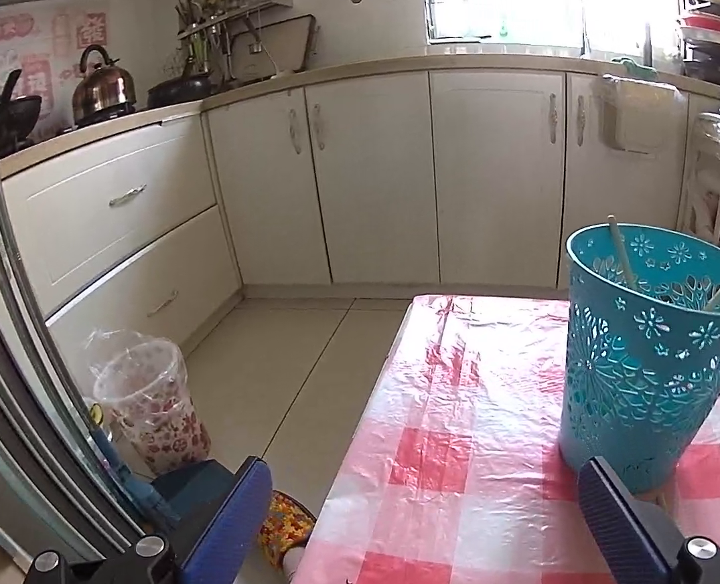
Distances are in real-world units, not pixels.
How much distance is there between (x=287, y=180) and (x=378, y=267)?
0.416 m

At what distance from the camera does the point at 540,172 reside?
1054mm

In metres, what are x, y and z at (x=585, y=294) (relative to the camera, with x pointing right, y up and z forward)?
(0.119, 0.002, 0.198)

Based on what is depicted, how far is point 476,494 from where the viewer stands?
25.0 cm

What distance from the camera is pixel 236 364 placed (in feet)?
4.016

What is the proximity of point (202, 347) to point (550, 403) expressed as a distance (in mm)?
1247

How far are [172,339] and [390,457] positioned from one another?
1090 millimetres

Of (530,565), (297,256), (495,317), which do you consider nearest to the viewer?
(530,565)

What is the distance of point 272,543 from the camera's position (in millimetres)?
569

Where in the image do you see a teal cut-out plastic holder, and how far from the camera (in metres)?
(654, 356), 0.166 metres

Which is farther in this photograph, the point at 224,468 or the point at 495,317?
the point at 224,468

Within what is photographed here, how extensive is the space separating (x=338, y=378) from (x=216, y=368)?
41.5 centimetres

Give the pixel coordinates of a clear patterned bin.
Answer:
(155, 403)

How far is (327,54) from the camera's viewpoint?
5.074ft

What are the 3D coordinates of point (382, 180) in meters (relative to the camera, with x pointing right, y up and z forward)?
(0.061, 0.336, 1.215)

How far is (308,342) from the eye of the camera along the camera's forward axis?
126.9cm

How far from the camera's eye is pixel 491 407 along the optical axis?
32.3 centimetres

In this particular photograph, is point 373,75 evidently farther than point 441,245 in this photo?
No

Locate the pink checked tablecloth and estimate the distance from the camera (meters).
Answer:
[459, 516], 0.236 meters

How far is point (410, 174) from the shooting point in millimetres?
1182

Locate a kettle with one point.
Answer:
[104, 88]
